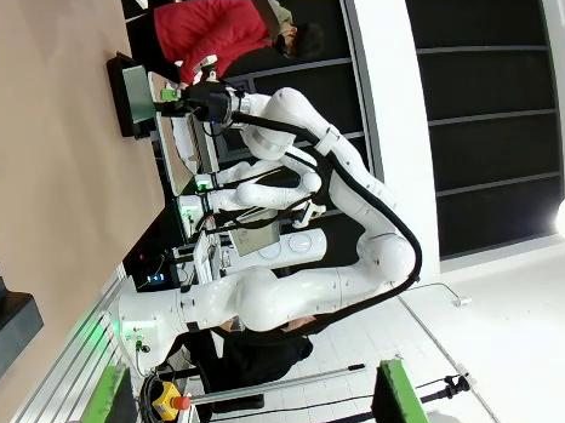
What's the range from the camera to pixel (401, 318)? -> 4.63 m
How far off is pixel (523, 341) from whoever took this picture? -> 3.72 m
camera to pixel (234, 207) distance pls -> 2.15 m
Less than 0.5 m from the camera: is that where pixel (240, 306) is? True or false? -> False
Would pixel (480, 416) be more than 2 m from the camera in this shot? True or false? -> True
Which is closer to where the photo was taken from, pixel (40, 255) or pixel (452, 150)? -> Pixel (40, 255)
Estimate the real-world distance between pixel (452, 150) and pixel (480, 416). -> 3.14 m
